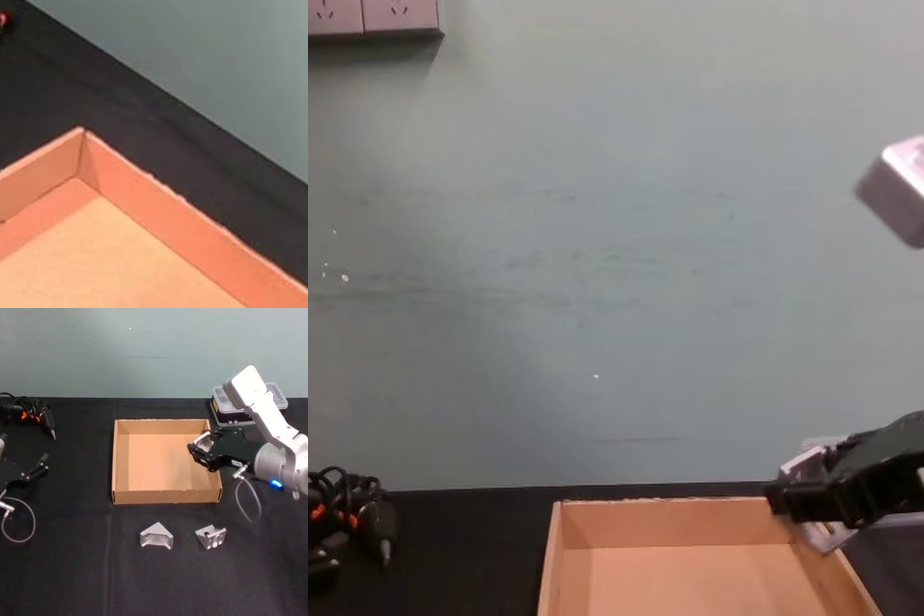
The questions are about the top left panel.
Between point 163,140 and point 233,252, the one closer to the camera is point 233,252.
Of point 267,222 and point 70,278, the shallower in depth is point 70,278.
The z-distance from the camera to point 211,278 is 14.1 in.
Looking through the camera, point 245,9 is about 29.1 in away.
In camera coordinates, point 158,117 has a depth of 18.5 in.
